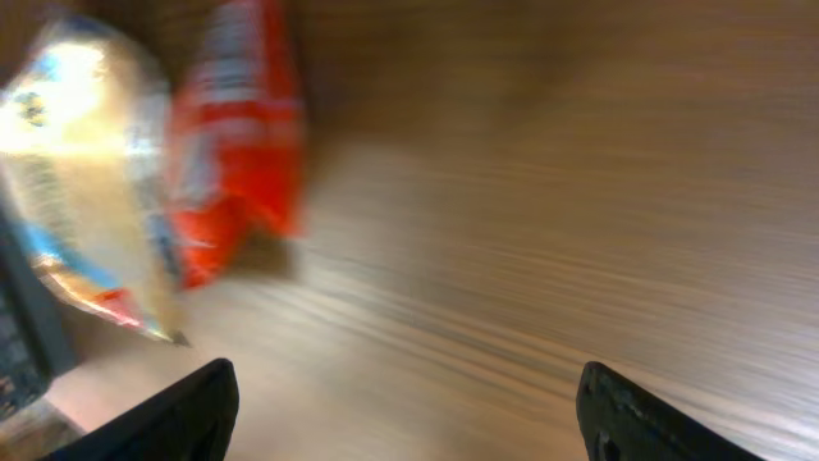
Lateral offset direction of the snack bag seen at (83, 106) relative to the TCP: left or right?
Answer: Left
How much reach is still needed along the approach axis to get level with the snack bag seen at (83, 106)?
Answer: 15.5 centimetres
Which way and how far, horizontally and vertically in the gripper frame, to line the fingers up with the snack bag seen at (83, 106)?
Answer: Left by 17.4 centimetres; up by 3.9 centimetres
